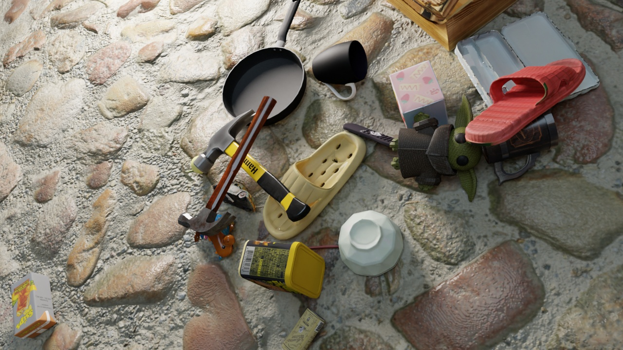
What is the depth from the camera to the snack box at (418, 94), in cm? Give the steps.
Edges: (420, 62), (439, 125)
Real size parallel to the image plane ≈ 12.3 cm
Size in the image = sqrt((439 - 420)^2 + (125 - 62)^2) = 66 px
Focal length ≈ 450 px
Depth = focal length * real size / size in the image = 450 * 12.3 / 66 = 83.9 cm
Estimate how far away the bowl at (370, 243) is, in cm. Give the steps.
Edges: (370, 210), (370, 276)
Real size parallel to the image plane ≈ 11.5 cm
Size in the image = 276 - 210 = 66 px
Depth = focal length * real size / size in the image = 450 * 11.5 / 66 = 78.4 cm
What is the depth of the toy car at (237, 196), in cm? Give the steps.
Edges: (224, 196), (255, 208)
Real size parallel to the image plane ≈ 6.8 cm
Size in the image = sqrt((255 - 224)^2 + (208 - 196)^2) = 33 px
Depth = focal length * real size / size in the image = 450 * 6.8 / 33 = 92.7 cm
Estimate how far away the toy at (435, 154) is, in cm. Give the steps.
Edges: (467, 99), (468, 198)
Real size parallel to the image plane ≈ 17.4 cm
Size in the image = sqrt((468 - 467)^2 + (198 - 99)^2) = 99 px
Depth = focal length * real size / size in the image = 450 * 17.4 / 99 = 79.1 cm
